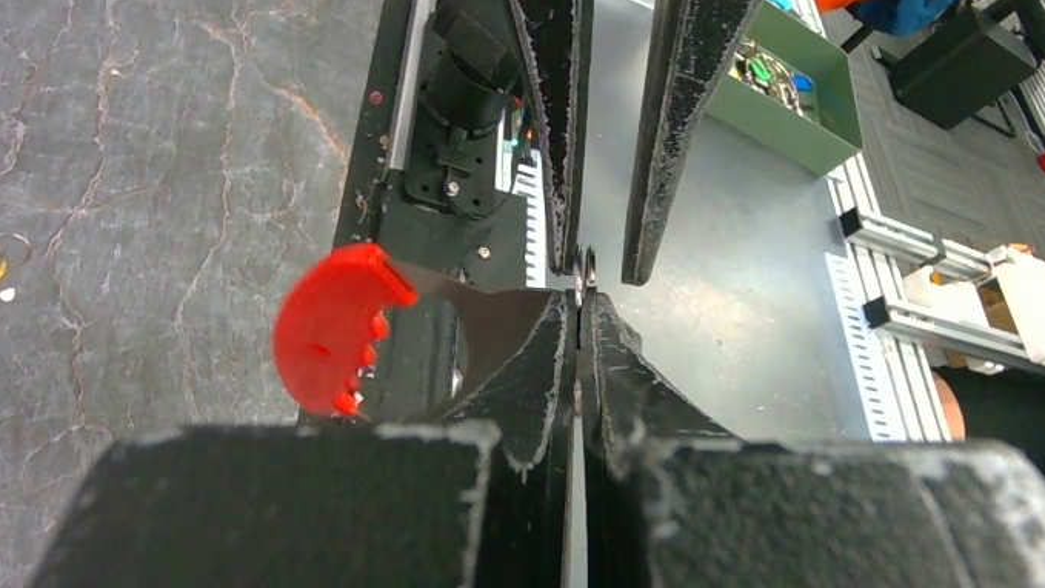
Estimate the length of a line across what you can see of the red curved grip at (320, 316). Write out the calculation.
Real span ≈ 2.4 cm
Edges: (287, 299), (373, 344)
Span in the image = √((373 - 287)² + (344 - 299)²) = 97 px
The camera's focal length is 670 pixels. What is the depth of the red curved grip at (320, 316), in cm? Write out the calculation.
Distance from the camera = focal length × real span / span in the image = 670 × 2.4 / 97 = 16.6 cm
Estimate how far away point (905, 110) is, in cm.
296.9
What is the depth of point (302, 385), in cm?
18.1
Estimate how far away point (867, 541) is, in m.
0.030
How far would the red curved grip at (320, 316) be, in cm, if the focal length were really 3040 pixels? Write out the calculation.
Distance from the camera = focal length × real span / span in the image = 3040 × 2.4 / 97 = 75.2 cm
